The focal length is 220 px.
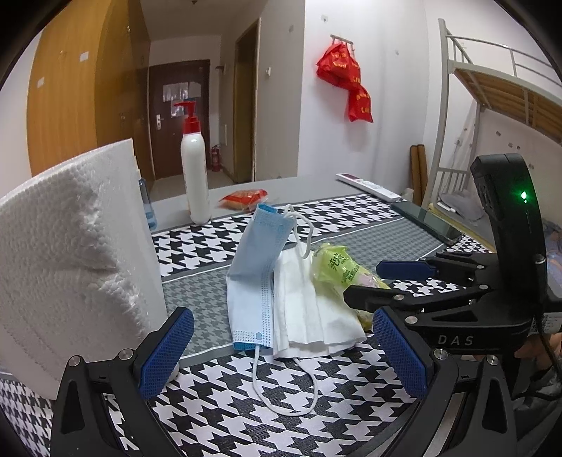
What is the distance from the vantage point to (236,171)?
9.001 ft

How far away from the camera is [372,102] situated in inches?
52.69

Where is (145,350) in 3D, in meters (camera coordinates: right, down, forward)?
(-0.056, 0.043, 0.067)

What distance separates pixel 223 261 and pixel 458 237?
41.7cm

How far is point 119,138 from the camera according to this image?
1233 mm

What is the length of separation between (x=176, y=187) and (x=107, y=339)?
10.408 feet

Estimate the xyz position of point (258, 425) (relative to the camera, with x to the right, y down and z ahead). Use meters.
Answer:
(-0.017, 0.124, 0.110)

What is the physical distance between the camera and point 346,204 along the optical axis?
0.43 m

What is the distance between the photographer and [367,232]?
33.6cm

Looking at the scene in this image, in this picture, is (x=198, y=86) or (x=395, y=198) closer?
(x=395, y=198)

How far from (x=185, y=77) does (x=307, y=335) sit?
3.98m

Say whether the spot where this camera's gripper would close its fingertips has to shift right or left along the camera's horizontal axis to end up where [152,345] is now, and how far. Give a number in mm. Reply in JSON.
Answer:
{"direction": "left", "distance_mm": 54}

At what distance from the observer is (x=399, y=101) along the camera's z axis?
1435 mm

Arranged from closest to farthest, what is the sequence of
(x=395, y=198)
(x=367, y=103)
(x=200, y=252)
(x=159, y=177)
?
(x=200, y=252), (x=395, y=198), (x=367, y=103), (x=159, y=177)

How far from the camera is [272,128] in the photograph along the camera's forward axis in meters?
1.57

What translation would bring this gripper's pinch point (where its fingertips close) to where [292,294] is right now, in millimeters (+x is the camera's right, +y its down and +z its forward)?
(10, 12, 69)

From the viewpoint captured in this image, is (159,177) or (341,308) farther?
(159,177)

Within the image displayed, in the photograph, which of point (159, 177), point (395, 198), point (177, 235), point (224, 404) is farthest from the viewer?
point (159, 177)

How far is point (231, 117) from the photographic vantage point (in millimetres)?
2451

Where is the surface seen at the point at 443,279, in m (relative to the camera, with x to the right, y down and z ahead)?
(0.142, 0.031, 0.151)

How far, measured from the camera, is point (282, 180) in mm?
543

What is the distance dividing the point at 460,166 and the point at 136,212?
248.1 centimetres

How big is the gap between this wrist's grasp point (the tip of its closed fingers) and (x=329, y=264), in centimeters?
7.0

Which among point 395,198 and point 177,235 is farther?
point 395,198

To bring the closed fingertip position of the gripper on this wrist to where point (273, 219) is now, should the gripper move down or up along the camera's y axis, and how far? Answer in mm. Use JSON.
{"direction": "up", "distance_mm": 56}

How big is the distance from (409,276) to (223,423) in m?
0.20

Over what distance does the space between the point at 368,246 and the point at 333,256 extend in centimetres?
13.9
